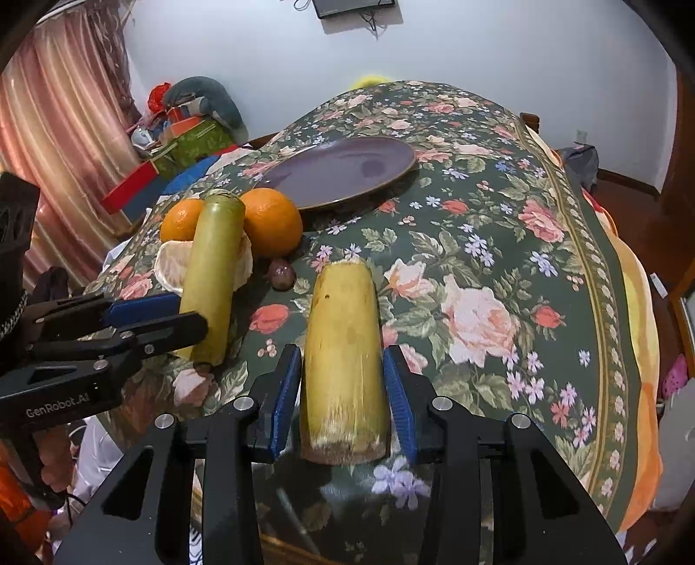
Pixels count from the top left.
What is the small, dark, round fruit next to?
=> It is next to the oranges on the table.
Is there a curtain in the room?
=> Yes
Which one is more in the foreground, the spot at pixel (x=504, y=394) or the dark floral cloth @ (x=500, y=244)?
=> The spot at pixel (x=504, y=394).
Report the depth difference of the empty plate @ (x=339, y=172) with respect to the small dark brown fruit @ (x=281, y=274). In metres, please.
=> 0.109 m.
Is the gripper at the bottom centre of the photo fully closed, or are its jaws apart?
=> Its jaws are apart
